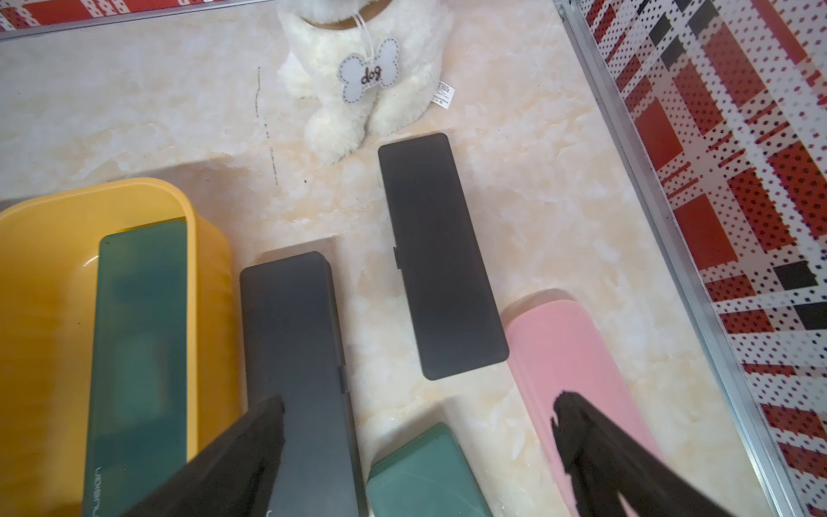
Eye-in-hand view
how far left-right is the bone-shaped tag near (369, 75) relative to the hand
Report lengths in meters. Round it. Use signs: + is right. -0.04
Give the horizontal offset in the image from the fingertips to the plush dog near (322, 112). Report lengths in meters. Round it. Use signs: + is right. -0.09
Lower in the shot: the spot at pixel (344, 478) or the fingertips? the spot at pixel (344, 478)
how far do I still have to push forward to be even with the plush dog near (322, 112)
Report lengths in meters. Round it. 0.23
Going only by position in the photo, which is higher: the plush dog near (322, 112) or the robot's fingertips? the plush dog near (322, 112)
